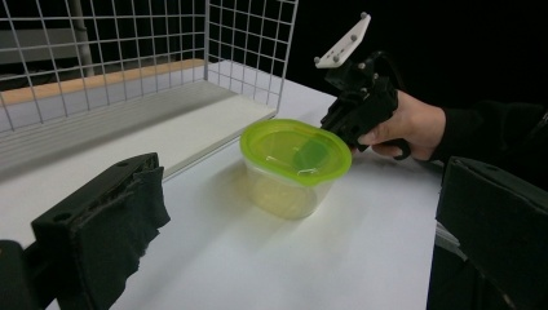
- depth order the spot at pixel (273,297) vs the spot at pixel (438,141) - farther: spot at pixel (438,141)
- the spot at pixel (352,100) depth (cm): 32
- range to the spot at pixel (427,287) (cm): 23
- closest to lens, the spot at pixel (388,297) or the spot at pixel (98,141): spot at pixel (388,297)
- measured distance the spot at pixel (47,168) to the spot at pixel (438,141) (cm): 40
